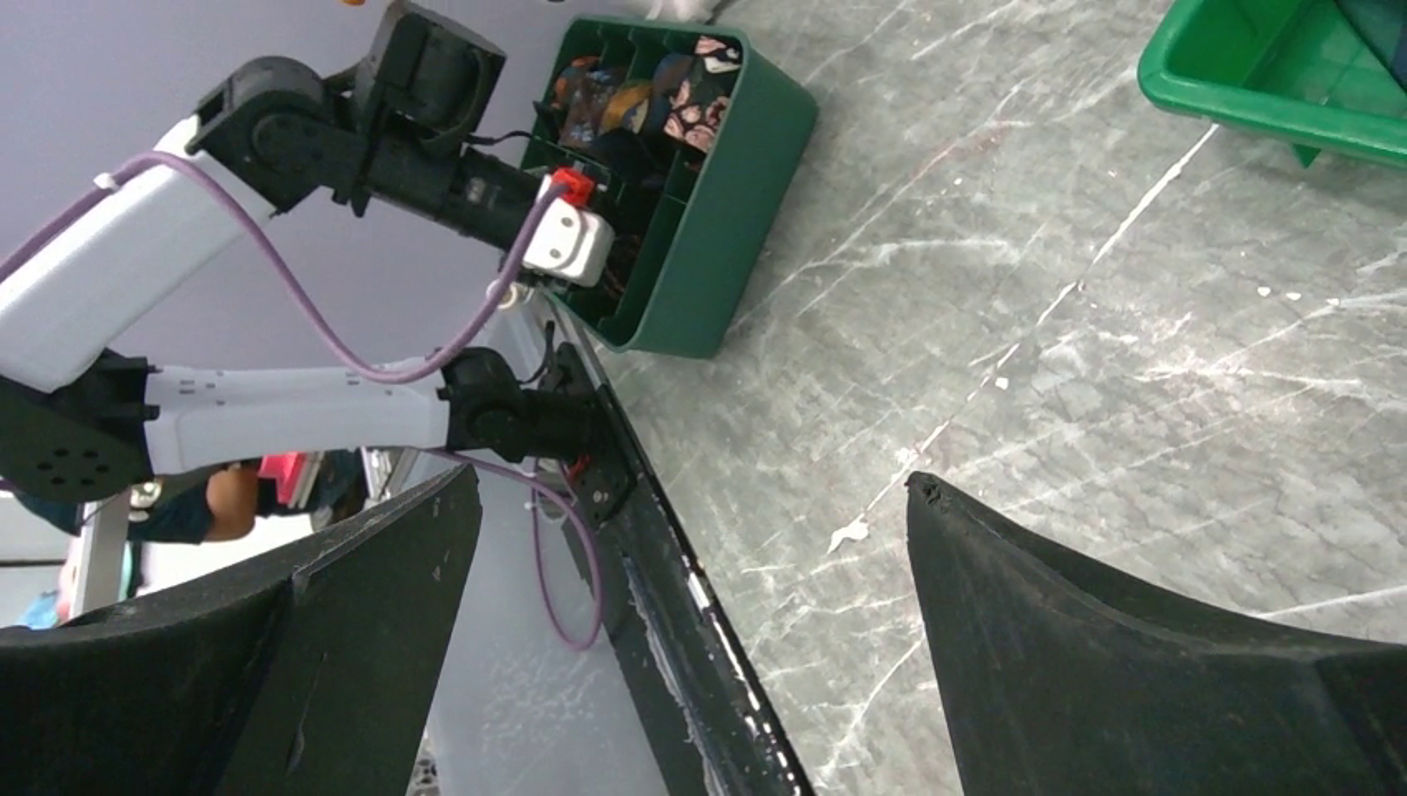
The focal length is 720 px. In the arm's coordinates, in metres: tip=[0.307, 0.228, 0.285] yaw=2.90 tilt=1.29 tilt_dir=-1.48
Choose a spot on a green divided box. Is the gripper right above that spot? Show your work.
Green divided box: pixel (1263, 65)
Where the gripper would land: (1152, 543)
Gap right in the picture ≈ 0.079 m
Gap up in the picture ≈ 0.204 m
Picture right, in the arm's axes = (cos(yaw), sin(yaw)) = (cos(2.90), sin(2.90)) = (-0.971, 0.239)
Picture up, in the arm's axes = (-sin(yaw), cos(yaw)) = (-0.239, -0.971)
Move = gap right · picture right + gap up · picture up = 0.079 · (-0.971, 0.239) + 0.204 · (-0.239, -0.971) = (-0.125, -0.179) m
New position = tip + move = (0.307, 0.228) + (-0.125, -0.179) = (0.182, 0.049) m
Length of the move = √((-0.125)² + (-0.179)²) = 0.218 m
Lined up (within 0.02 m)? 0.218 ≥ 0.02, so no
